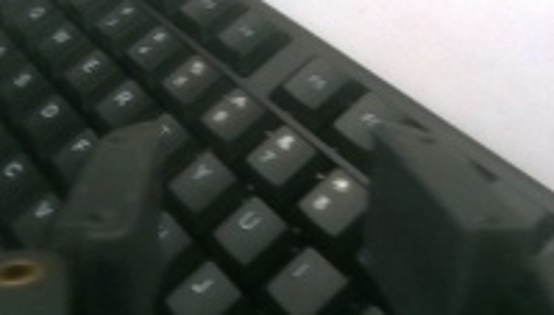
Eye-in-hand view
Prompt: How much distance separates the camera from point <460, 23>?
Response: 19.8 cm

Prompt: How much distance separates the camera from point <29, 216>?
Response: 15.8 cm

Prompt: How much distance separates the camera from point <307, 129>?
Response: 16.3 cm

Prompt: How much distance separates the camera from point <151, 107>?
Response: 17.0 cm

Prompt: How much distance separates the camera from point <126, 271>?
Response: 6.9 cm

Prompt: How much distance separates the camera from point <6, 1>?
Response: 20.6 cm

